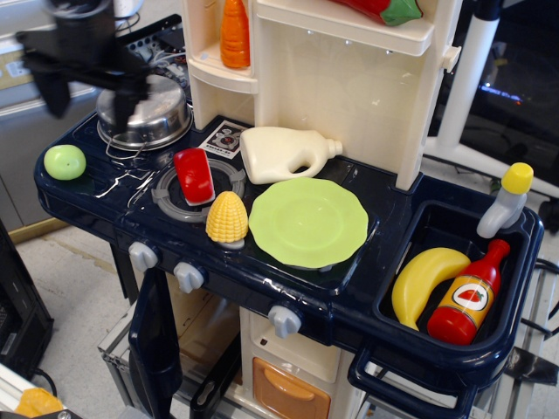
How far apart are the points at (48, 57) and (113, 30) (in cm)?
5.3
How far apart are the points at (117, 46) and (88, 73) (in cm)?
3.0
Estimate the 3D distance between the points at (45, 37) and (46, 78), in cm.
3.0
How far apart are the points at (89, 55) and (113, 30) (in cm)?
3.3
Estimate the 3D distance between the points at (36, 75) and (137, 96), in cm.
7.5
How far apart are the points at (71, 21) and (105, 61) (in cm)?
4.6
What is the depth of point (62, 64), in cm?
40.3
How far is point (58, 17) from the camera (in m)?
0.345
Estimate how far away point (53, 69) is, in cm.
40.3
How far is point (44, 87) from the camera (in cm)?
40.7
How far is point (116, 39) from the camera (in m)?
0.403
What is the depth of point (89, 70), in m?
0.404
